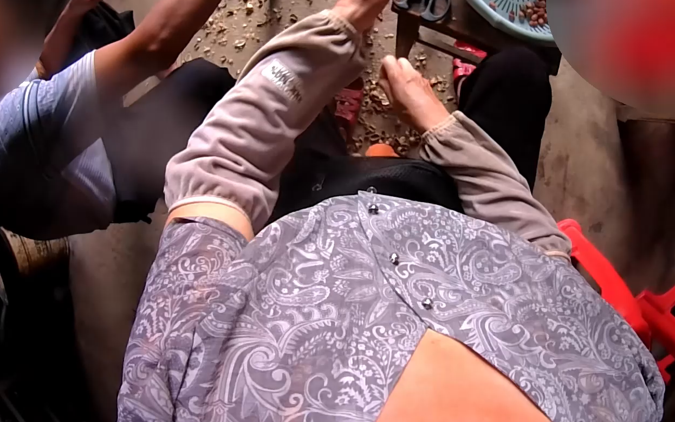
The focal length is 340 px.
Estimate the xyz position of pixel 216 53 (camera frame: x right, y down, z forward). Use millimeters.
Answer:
(-382, -471, 901)

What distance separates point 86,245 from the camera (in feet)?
3.648

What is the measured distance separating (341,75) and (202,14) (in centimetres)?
22.5

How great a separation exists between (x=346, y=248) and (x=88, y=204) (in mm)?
590

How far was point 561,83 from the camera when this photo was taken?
2.351 feet

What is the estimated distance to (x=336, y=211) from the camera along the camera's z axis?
31.2cm

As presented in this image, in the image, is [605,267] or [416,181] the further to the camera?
[605,267]

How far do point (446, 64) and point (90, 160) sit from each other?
88.0 cm

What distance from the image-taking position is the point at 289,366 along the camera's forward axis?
7.25 inches

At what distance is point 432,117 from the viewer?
413 mm

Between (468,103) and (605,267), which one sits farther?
(605,267)

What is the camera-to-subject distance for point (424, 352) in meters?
0.204

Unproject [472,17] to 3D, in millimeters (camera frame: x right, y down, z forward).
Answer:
(226, -320, 458)

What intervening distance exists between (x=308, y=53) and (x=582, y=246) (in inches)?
32.09

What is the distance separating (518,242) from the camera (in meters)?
0.293

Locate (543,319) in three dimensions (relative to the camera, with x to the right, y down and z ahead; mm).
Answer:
(157, 91, 216)

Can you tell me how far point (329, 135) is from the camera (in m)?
0.497

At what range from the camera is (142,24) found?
332 millimetres

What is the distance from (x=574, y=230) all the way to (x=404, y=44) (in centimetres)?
69.1

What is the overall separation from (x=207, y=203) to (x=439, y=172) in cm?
27.9
